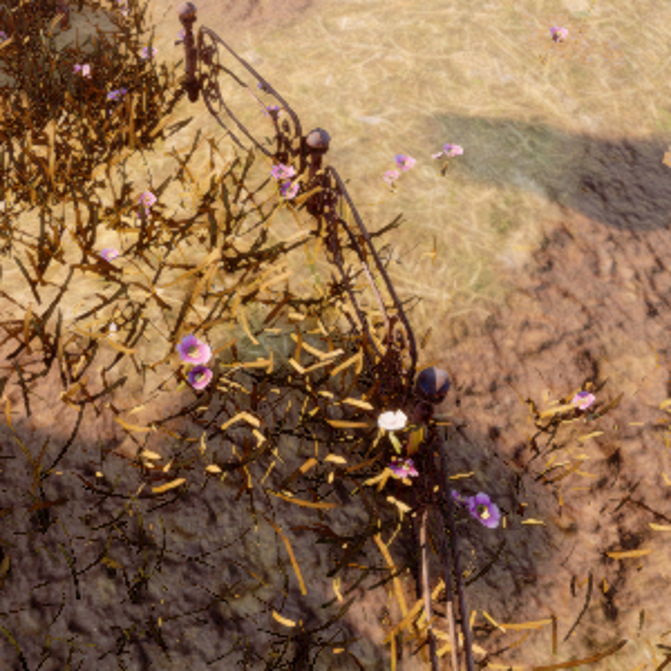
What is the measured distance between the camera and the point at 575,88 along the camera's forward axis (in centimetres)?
706

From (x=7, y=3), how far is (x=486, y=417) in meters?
5.87

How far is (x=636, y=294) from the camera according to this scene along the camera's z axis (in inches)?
229

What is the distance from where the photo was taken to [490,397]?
517 cm

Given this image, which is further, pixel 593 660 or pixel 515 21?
pixel 515 21

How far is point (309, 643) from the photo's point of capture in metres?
3.33

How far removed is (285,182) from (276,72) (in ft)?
5.94

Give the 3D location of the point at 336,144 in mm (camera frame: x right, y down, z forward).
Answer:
(-27, -1601, 5992)

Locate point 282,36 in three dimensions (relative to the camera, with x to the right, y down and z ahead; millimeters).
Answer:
(-565, -3038, 7160)

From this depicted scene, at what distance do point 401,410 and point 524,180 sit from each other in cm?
287

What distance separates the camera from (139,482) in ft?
11.7

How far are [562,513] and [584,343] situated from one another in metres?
1.30

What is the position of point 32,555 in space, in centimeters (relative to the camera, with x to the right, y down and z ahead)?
(-145, 105, 326)

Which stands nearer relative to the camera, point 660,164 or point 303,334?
point 303,334

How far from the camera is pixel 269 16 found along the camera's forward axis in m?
7.39

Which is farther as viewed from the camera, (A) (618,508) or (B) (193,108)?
(B) (193,108)

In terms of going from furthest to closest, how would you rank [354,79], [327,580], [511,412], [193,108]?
[354,79] > [193,108] > [511,412] > [327,580]

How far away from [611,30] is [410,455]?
5911mm

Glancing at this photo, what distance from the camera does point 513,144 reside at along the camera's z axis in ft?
21.1

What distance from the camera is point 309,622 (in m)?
3.51

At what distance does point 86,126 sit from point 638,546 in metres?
4.88

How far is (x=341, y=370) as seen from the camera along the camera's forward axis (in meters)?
4.77

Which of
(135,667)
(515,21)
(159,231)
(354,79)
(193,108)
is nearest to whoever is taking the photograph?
(135,667)
